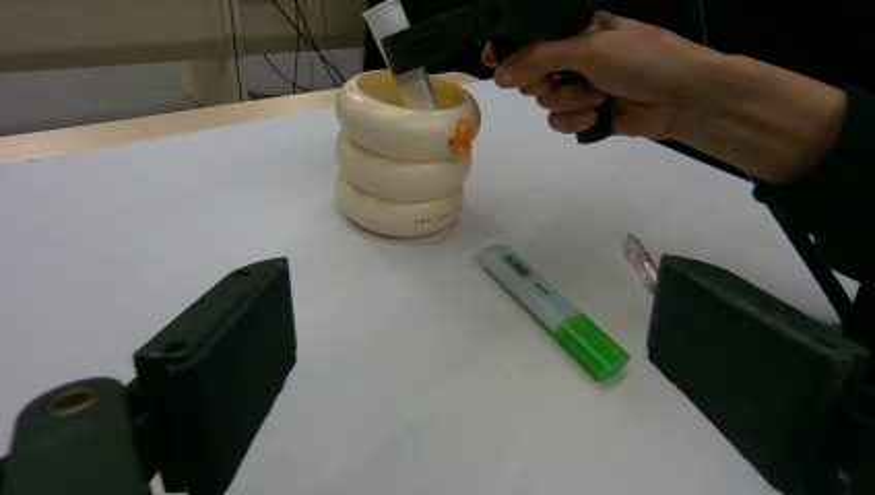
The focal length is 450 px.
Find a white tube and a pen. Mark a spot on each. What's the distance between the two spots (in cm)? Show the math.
White tube: at (409, 83), depth ≈ 29.4 cm
Pen: at (574, 331), depth ≈ 26.9 cm
Difference across the image ≈ 18.7 cm
Depth difference = 29.4 - 26.9 = 2.5 cm
Total distance = √(difference across the image² + depth difference²) = √(18.7² + 2.5²) = 18.9 cm
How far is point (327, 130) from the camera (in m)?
0.466
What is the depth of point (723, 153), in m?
0.263
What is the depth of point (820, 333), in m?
0.068
